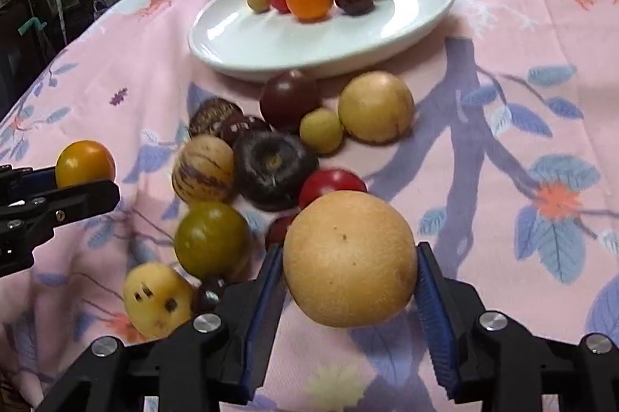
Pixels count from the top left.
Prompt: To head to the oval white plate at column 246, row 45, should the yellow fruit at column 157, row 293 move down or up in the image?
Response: Up.

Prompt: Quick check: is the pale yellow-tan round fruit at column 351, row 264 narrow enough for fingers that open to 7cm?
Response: Yes.

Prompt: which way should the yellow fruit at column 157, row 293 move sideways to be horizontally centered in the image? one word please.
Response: Right.

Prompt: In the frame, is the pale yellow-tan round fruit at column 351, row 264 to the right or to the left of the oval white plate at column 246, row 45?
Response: Right.

